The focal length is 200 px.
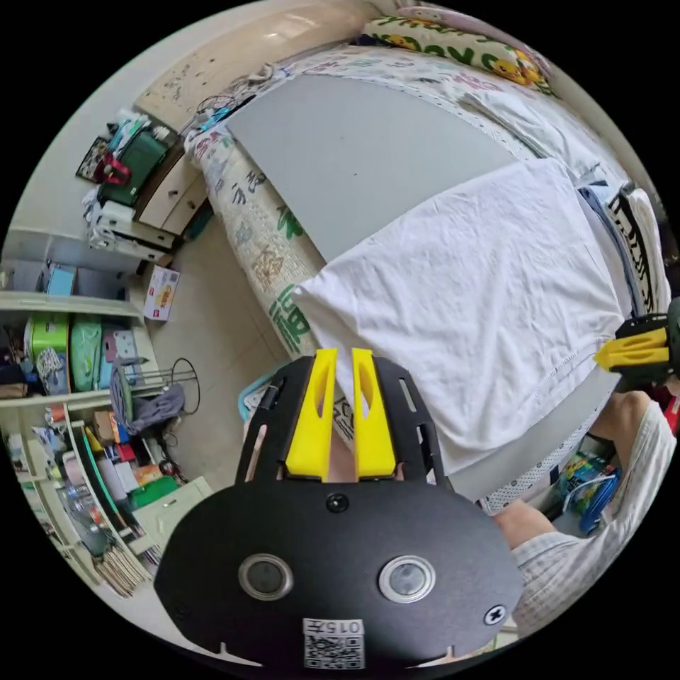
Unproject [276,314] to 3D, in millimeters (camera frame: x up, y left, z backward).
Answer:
(69, 137, -403)

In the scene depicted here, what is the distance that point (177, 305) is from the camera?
50.51 inches

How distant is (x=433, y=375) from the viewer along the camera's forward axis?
272 mm

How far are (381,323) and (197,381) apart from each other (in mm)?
1455

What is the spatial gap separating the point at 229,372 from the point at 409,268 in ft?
3.890

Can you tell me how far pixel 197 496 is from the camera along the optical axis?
3.774 feet

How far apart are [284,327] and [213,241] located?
134.7cm

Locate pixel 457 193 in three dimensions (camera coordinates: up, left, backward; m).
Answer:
(0.280, -0.212, -0.260)

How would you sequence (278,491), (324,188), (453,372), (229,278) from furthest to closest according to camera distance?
(229,278)
(324,188)
(453,372)
(278,491)

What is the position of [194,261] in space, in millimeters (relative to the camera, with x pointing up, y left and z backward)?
(671, 1161, -1225)

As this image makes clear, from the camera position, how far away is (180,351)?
4.176ft

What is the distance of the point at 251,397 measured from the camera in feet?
2.204

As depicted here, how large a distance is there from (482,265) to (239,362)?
120.0 cm

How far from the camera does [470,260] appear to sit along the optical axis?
0.262 meters

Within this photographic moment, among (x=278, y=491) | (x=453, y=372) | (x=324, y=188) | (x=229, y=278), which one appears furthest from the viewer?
(x=229, y=278)

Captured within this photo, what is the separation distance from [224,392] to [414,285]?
1272mm

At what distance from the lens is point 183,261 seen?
1.266m

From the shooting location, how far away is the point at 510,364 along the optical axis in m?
0.222

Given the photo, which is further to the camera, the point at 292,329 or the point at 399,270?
the point at 292,329

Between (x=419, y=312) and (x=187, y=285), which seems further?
(x=187, y=285)

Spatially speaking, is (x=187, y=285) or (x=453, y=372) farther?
(x=187, y=285)

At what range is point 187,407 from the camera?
1.265 metres

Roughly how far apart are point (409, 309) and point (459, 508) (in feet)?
0.937
